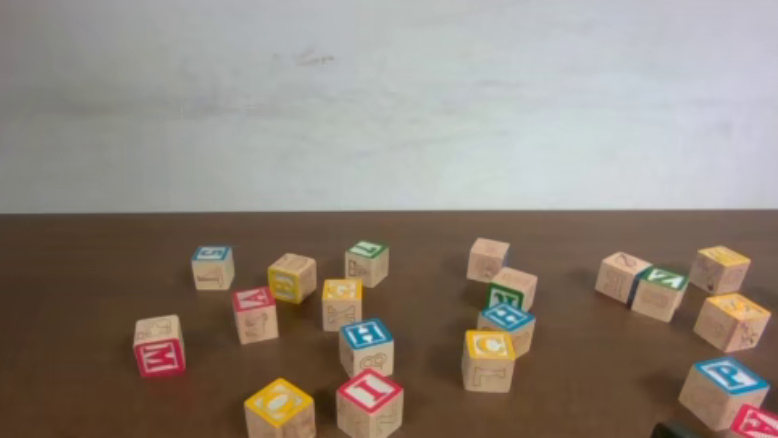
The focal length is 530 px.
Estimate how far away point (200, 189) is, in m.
0.63
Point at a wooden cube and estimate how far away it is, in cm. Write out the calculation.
Pixel: (370, 398)
Endpoints: (345, 431), (394, 382)
Size in the image = √((394 - 345)² + (431 - 382)²) = 69 px
Physical size ≈ 4.3 cm
Distance = focal length · physical size / size in the image = 530 · 4.3 / 69 = 33.0 cm
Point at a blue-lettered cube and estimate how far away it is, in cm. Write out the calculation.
Pixel: (725, 387)
Endpoints: (701, 419), (742, 365)
Size in the image = √((742 - 701)² + (419 - 365)²) = 68 px
Physical size ≈ 4.3 cm
Distance = focal length · physical size / size in the image = 530 · 4.3 / 68 = 33.5 cm
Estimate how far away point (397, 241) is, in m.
0.56
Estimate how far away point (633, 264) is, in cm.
45.2
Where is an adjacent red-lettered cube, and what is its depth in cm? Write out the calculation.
Pixel: (157, 330)
Endpoints: (154, 319), (163, 375)
Size in the image = √((163 - 154)² + (375 - 319)²) = 57 px
Physical size ≈ 4.1 cm
Distance = focal length · physical size / size in the image = 530 · 4.1 / 57 = 38.1 cm
